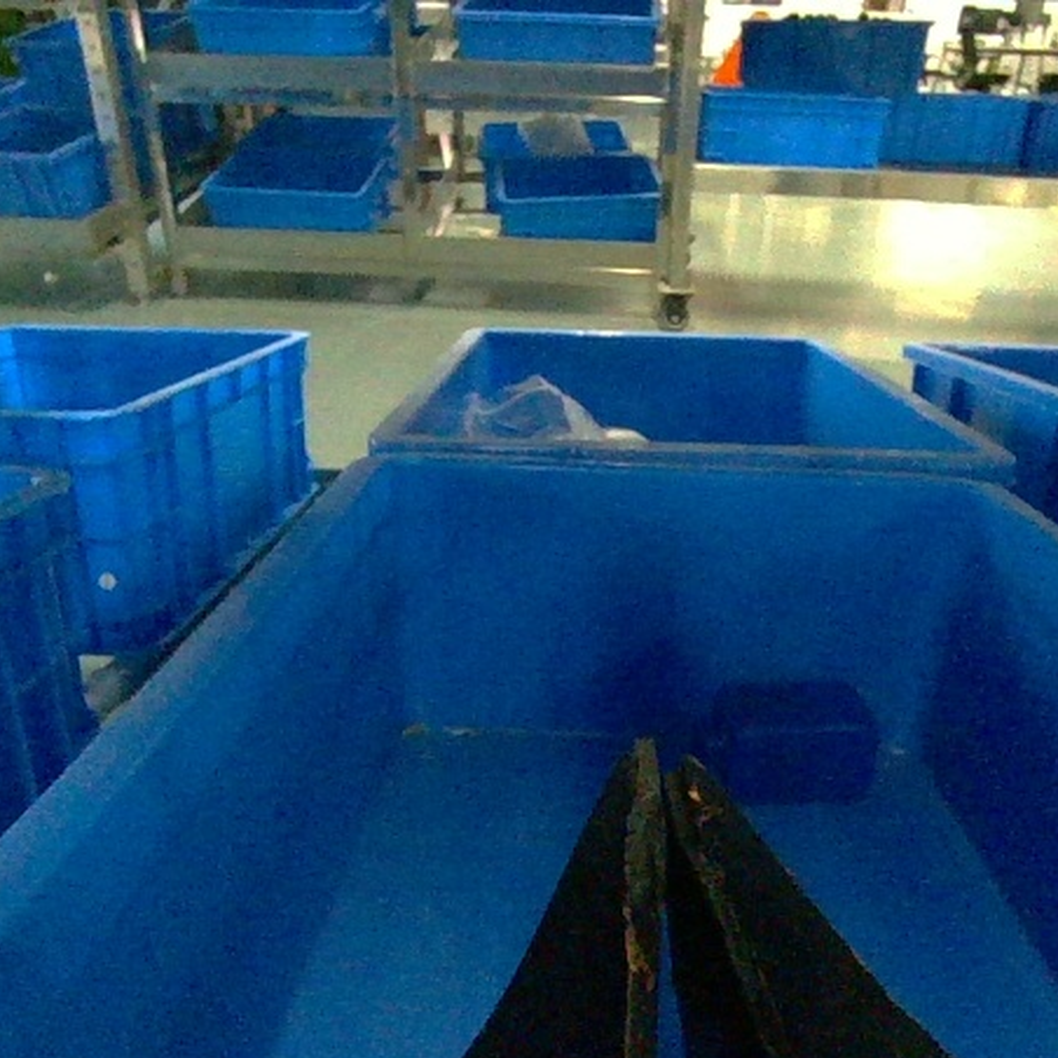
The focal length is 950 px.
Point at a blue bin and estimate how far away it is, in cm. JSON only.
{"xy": [775, 385], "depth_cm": 91.8}
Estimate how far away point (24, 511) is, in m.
0.406
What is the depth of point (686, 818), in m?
0.088
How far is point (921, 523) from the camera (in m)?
0.470
